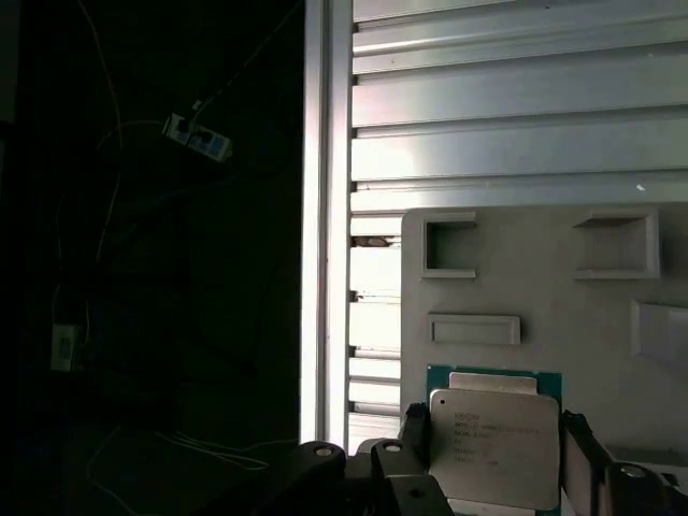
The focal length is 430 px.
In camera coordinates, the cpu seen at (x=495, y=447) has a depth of 6 in.
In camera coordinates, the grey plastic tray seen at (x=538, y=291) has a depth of 11 in.
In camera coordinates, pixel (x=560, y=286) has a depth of 11 in.
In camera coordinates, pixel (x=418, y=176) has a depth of 12 in.
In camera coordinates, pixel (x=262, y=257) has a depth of 47 in.
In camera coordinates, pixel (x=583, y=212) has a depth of 10 in.
